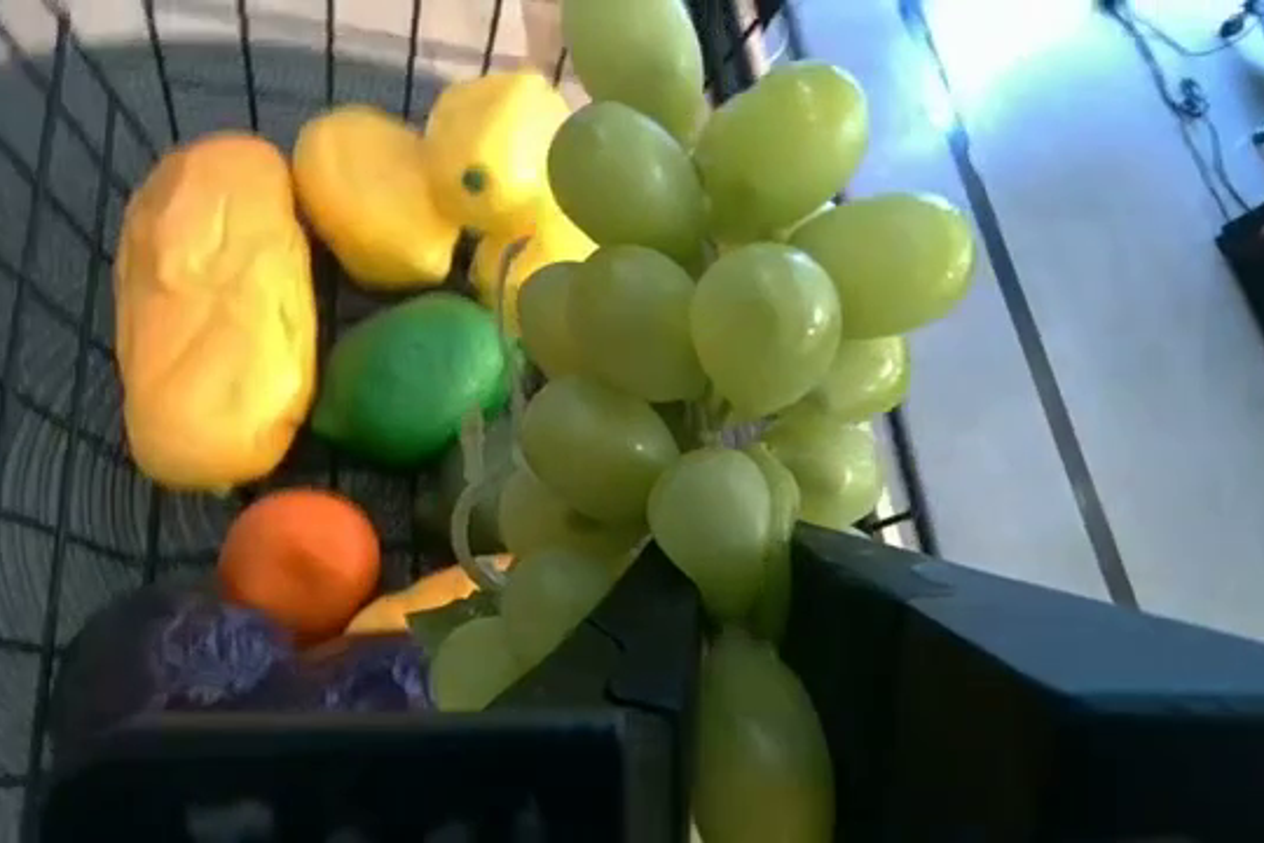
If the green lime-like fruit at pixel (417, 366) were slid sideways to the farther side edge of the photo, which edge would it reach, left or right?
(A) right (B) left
A
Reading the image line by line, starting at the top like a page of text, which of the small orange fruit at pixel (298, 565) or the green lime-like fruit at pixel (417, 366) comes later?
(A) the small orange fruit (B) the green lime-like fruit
A
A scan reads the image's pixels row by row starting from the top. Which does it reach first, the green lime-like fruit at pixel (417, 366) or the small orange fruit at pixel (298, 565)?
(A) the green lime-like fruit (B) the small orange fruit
A
